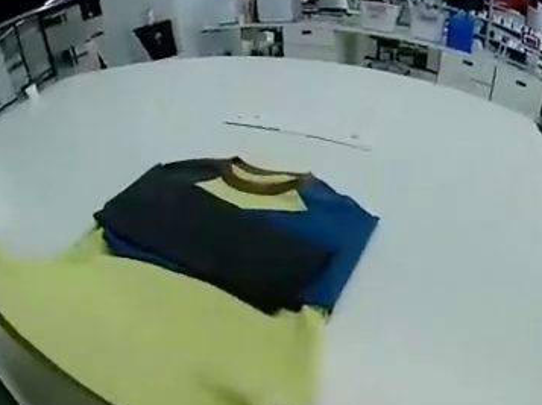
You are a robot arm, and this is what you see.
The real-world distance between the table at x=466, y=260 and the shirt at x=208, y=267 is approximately 29 centimetres.
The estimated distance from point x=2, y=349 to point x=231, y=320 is 28 centimetres.
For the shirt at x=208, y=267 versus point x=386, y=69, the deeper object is point x=386, y=69.
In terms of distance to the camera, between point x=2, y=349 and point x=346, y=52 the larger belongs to point x=346, y=52.
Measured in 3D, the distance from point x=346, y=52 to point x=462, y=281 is 255 centimetres.
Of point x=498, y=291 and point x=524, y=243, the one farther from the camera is point x=524, y=243.
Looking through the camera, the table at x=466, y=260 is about 32 centimetres away.
